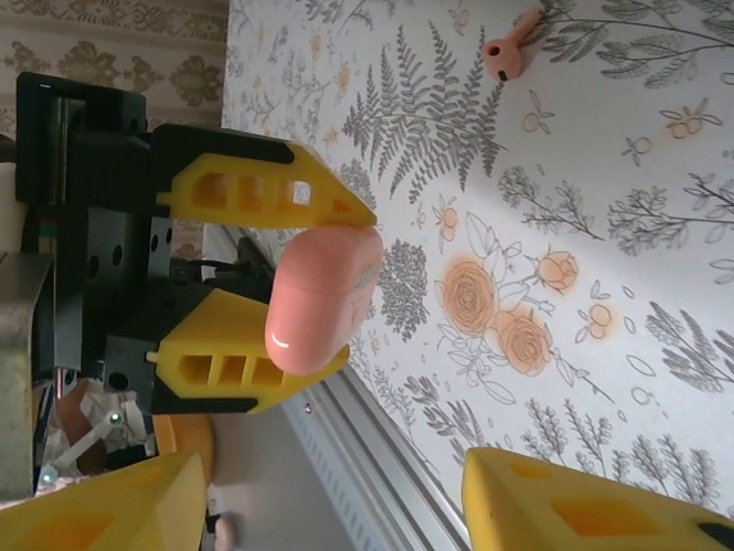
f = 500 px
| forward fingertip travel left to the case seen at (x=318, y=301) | 0.049 m |
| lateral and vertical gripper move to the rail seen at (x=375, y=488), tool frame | 0.035 m to the right; 0.217 m down |
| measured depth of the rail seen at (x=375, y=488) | 0.361 m |
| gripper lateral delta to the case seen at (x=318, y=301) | 0.003 m to the left |
